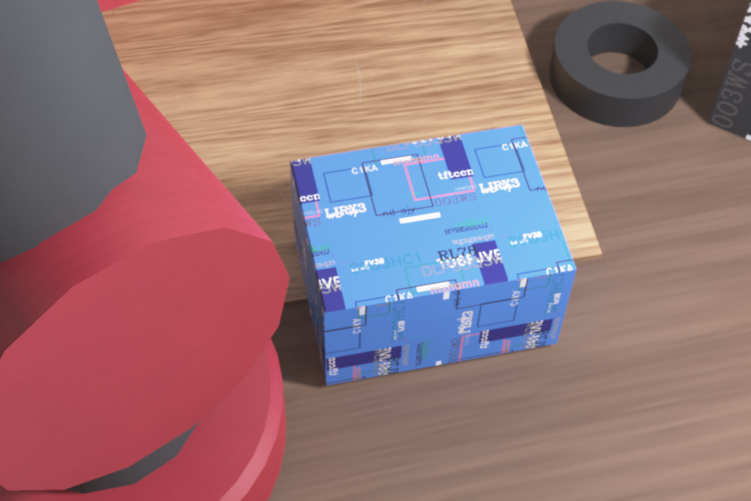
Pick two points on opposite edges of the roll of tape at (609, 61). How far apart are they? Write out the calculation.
Actual size ≈ 5.9 cm
Endpoints: (553, 50), (685, 77)
Size in the image = sqrt((685 - 553)^2 + (77 - 50)^2) = 135 px
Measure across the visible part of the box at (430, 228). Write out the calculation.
Actual size ≈ 8.6 cm
Endpoints: (415, 142), (454, 361)
Size in the image = sqrt((454 - 415)^2 + (361 - 142)^2) = 222 px
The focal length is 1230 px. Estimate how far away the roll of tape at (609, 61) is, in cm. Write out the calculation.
Distance from the camera = focal length * actual size / size in the image = 1230 * 5.9 / 135 = 53.8 cm
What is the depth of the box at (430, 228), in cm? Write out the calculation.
Distance from the camera = focal length * actual size / size in the image = 1230 * 8.6 / 222 = 47.6 cm
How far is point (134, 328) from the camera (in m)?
0.314
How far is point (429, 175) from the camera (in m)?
0.463
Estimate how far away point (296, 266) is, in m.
0.502
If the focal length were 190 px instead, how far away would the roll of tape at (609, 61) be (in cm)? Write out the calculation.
Distance from the camera = focal length * actual size / size in the image = 190 * 5.9 / 135 = 8.3 cm
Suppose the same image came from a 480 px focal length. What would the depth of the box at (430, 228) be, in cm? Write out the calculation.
Distance from the camera = focal length * actual size / size in the image = 480 * 8.6 / 222 = 18.6 cm
